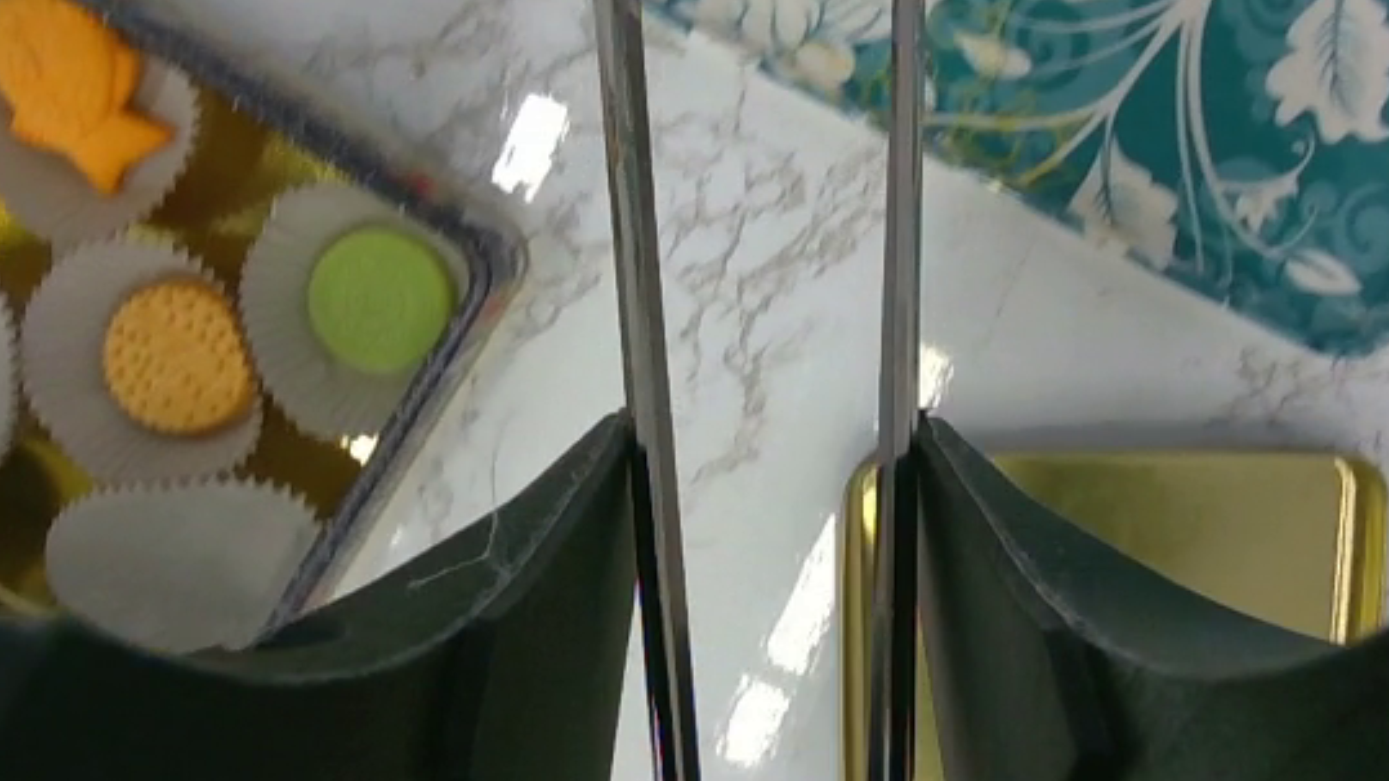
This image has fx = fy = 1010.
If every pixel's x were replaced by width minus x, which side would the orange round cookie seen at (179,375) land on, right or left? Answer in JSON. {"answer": "right"}
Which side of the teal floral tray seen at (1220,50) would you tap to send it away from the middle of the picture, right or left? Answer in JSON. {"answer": "left"}
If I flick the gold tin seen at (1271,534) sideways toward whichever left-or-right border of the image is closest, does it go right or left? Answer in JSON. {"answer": "right"}
